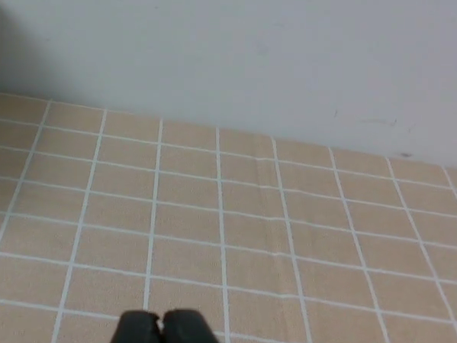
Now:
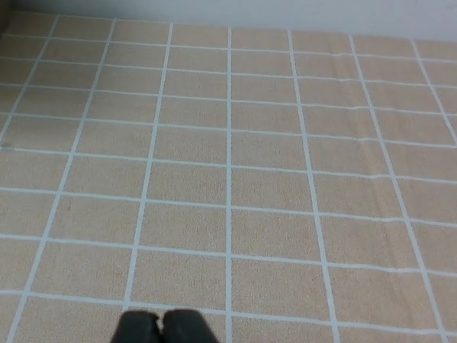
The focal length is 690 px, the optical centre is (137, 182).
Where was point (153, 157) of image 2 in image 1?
[75, 261]
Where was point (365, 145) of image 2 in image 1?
[279, 261]
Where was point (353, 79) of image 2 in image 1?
[273, 186]
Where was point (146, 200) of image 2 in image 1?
[63, 310]
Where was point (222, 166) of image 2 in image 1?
[141, 276]
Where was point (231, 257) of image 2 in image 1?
out of view
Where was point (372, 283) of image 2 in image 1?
out of view
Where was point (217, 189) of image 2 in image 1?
[134, 301]
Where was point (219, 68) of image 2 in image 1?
[147, 164]
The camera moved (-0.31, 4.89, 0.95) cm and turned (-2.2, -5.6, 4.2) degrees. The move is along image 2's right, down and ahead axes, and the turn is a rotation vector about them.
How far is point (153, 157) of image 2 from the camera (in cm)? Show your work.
Match in image 1: (75, 261)
Lens distortion: small
Without the rotation = (75, 261) rotated by (2.2, 5.6, -4.2) degrees = (148, 236)
Disparity in y = 236 - 157 = 79 px
Pixels from centre = 236 - 182 = 54 px
Depth = (focal length * move down - pixels from centre * move ahead) / disparity = (690 * 4.89 - 54 * 0.95) / 79 = (3374.1 - 51.3) / 79 = 3322.8 / 79 = 42.1 cm
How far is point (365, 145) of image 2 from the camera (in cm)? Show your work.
Match in image 1: (279, 261)
Lens distortion: small
Without the rotation = (279, 261) rotated by (2.2, 5.6, -4.2) degrees = (355, 223)
Disparity in y = 223 - 145 = 78 px
Pixels from centre = 223 - 182 = 41 px
Depth = (focal length * move down - pixels from centre * move ahead) / disparity = (690 * 4.89 - 41 * 0.95) / 78 = (3374.1 - 38.95) / 78 = 3335.15 / 78 = 42.8 cm
